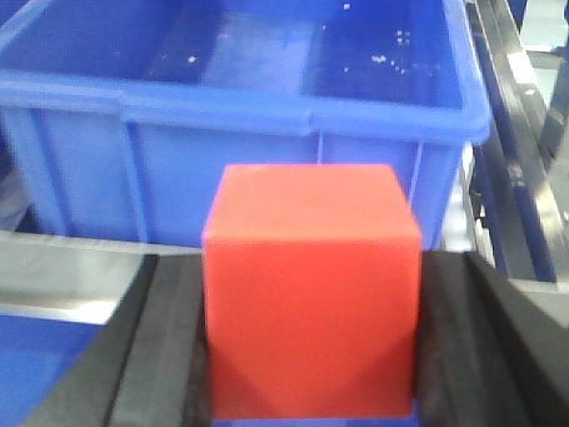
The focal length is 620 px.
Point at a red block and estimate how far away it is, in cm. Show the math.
Location: (312, 286)
Opposite edges: (205, 306), (419, 306)
Span in the image = 419 - 205 = 214 px
True span ~ 3.4 cm
Distance = focal length * true span / span in the image = 620 * 3.4 / 214 = 9.9 cm
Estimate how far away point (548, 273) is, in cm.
51.1
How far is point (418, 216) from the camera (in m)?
0.453
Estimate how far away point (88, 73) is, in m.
0.584
